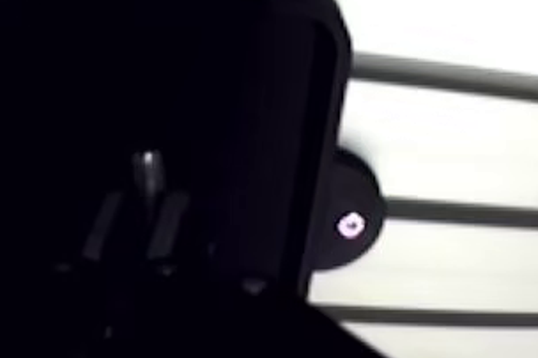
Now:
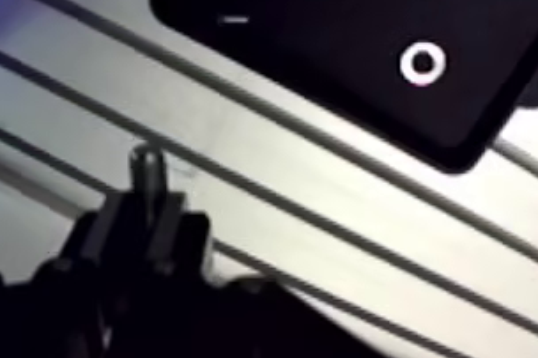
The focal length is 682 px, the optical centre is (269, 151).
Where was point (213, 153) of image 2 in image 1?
out of view
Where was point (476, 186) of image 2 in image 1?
out of view
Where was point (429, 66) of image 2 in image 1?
hidden
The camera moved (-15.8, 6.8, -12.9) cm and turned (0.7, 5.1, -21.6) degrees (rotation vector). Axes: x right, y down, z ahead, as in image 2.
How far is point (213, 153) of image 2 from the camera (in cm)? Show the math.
Match in image 1: out of view, so can't triangulate
Depth ≈ 40.1 cm
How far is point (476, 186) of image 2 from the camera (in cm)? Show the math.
Match in image 1: out of view, so can't triangulate
Depth ≈ 39.6 cm
